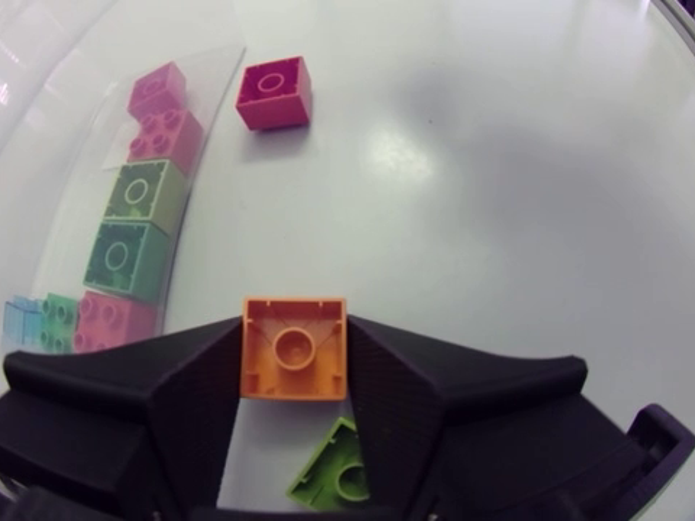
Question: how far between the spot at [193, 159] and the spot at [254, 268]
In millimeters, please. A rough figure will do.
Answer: 75 mm

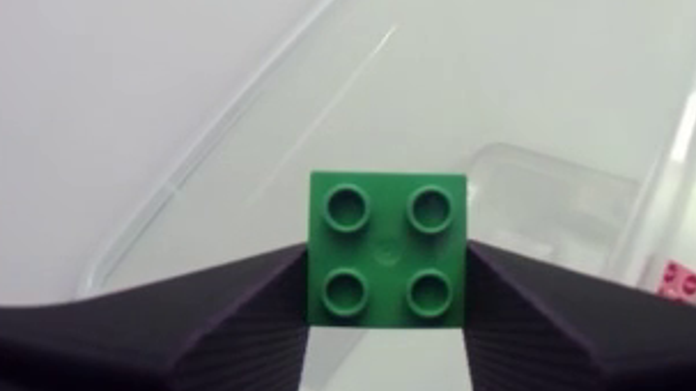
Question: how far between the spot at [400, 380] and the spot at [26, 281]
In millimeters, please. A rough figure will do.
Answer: 344 mm

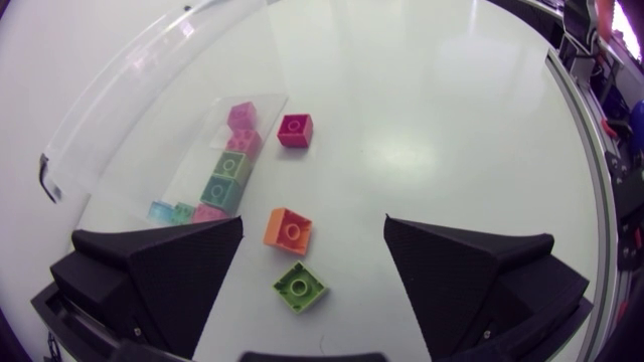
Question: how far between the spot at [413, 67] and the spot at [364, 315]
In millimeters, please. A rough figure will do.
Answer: 343 mm

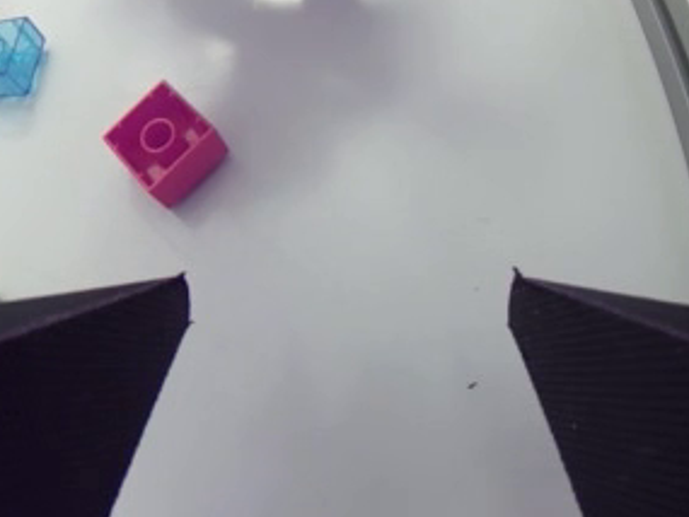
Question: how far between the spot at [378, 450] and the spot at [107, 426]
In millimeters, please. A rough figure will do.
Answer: 110 mm

